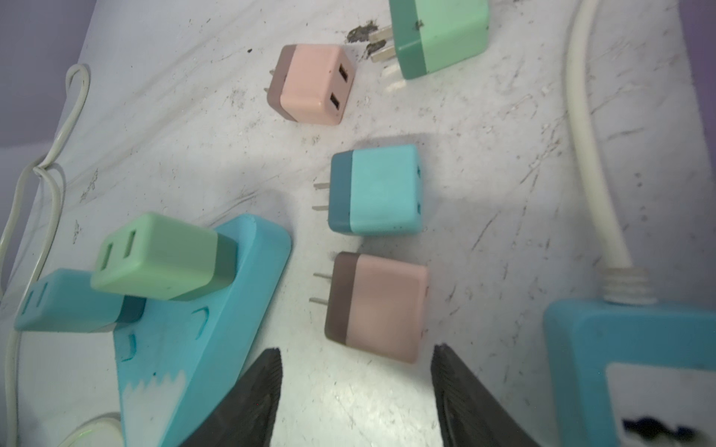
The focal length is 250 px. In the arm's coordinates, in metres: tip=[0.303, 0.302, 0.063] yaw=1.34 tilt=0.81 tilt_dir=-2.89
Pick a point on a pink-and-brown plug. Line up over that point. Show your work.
Pink-and-brown plug: pixel (377, 306)
Where the gripper would land: (370, 347)
Offset right in the image ≈ 0.004 m
Offset up in the image ≈ 0.016 m
Image right, in the arm's axes = (cos(yaw), sin(yaw)) = (cos(1.34), sin(1.34)) = (0.229, 0.973)
Image up, in the arm's axes = (-sin(yaw), cos(yaw)) = (-0.973, 0.229)
Move = offset right × image right + offset up × image up = 0.004 × (0.229, 0.973) + 0.016 × (-0.973, 0.229) = (-0.015, 0.008) m
Target = tip + move = (0.303, 0.302) + (-0.015, 0.008) = (0.288, 0.310) m
Distance to move = √((-0.015)² + 0.008²) = 0.017 m
Lined up before the move (within 0.02 m)? 0.017 < 0.02, so yes
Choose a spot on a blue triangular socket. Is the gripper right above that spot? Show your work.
Blue triangular socket: pixel (216, 309)
Where the gripper would land: (370, 347)
Offset right in the image ≈ -0.081 m
Offset up in the image ≈ 0.014 m
Image right, in the arm's axes = (cos(yaw), sin(yaw)) = (cos(1.34), sin(1.34)) = (0.229, 0.973)
Image up, in the arm's axes = (-sin(yaw), cos(yaw)) = (-0.973, 0.229)
Move = offset right × image right + offset up × image up = -0.081 × (0.229, 0.973) + 0.014 × (-0.973, 0.229) = (-0.032, -0.076) m
Target = tip + move = (0.303, 0.302) + (-0.032, -0.076) = (0.271, 0.226) m
Distance to move = √((-0.032)² + (-0.076)²) = 0.082 m
Lined up (within 0.02 m)? 0.082 ≥ 0.02, so no
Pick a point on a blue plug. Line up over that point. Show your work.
Blue plug: pixel (65, 306)
Where the gripper would land: (370, 347)
Offset right in the image ≈ -0.153 m
Offset up in the image ≈ 0.016 m
Image right, in the arm's axes = (cos(yaw), sin(yaw)) = (cos(1.34), sin(1.34)) = (0.229, 0.973)
Image up, in the arm's axes = (-sin(yaw), cos(yaw)) = (-0.973, 0.229)
Move = offset right × image right + offset up × image up = -0.153 × (0.229, 0.973) + 0.016 × (-0.973, 0.229) = (-0.051, -0.145) m
Target = tip + move = (0.303, 0.302) + (-0.051, -0.145) = (0.252, 0.157) m
Distance to move = √((-0.051)² + (-0.145)²) = 0.154 m
Lined up before the move (within 0.02 m)? 0.154 ≥ 0.02, so no
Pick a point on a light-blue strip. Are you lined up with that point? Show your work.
Light-blue strip: pixel (627, 368)
Where the gripper would land: (370, 347)
Offset right in the image ≈ 0.084 m
Offset up in the image ≈ 0.002 m
Image right, in the arm's axes = (cos(yaw), sin(yaw)) = (cos(1.34), sin(1.34)) = (0.229, 0.973)
Image up, in the arm's axes = (-sin(yaw), cos(yaw)) = (-0.973, 0.229)
Move = offset right × image right + offset up × image up = 0.084 × (0.229, 0.973) + 0.002 × (-0.973, 0.229) = (0.017, 0.082) m
Target = tip + move = (0.303, 0.302) + (0.017, 0.082) = (0.320, 0.384) m
Distance to move = √(0.017² + 0.082²) = 0.084 m
Lined up (within 0.02 m)? 0.084 ≥ 0.02, so no
